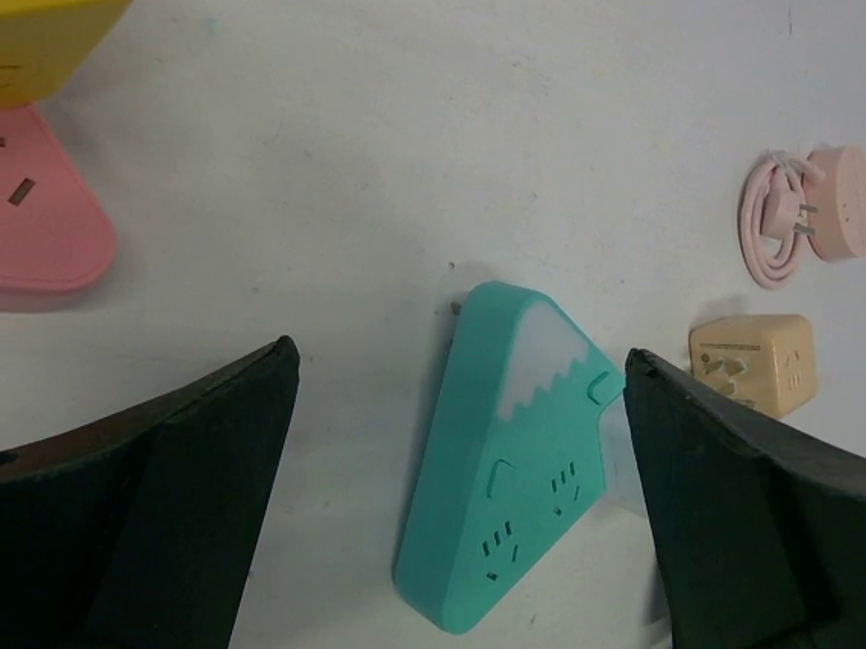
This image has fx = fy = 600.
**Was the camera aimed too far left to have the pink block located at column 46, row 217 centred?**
No.

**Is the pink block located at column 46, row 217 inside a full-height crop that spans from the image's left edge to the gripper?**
Yes.

